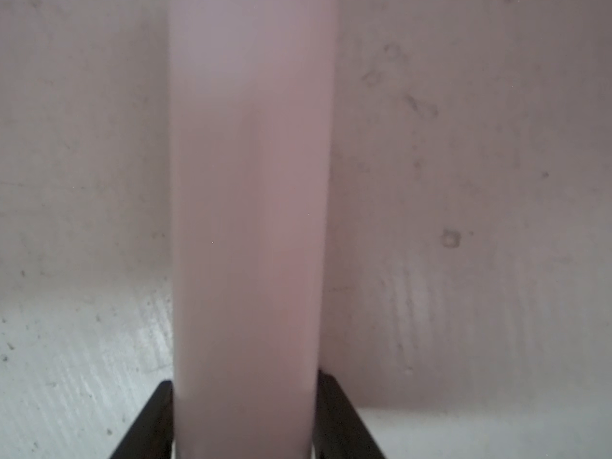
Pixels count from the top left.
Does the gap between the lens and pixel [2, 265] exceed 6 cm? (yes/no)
Yes.
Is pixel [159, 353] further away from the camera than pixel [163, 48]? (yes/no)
Yes.
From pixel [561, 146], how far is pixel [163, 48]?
9.5 cm.
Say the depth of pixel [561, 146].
8.5 cm.
